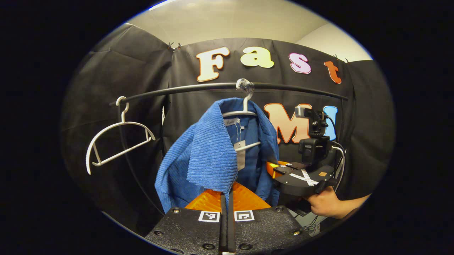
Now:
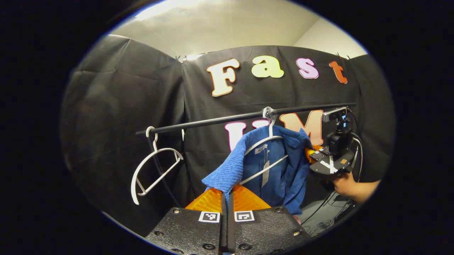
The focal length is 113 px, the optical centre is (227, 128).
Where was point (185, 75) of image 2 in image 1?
[174, 61]
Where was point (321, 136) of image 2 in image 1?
[307, 132]
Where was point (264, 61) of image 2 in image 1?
[255, 51]
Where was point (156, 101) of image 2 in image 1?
[140, 81]
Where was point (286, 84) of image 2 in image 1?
[275, 75]
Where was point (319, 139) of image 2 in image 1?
[305, 135]
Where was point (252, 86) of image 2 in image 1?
[238, 74]
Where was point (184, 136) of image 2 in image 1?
[164, 120]
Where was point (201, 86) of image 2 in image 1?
[188, 71]
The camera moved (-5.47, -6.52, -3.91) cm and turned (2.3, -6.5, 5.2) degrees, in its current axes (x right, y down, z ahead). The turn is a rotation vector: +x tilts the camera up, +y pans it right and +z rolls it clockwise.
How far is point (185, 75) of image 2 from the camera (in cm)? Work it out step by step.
Match in image 1: (174, 61)
Lens distortion: too large to triangulate
Estimated depth ≈ 84.5 cm
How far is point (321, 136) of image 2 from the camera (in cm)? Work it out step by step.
Match in image 1: (307, 132)
Lens distortion: too large to triangulate
Estimated depth ≈ 61.6 cm
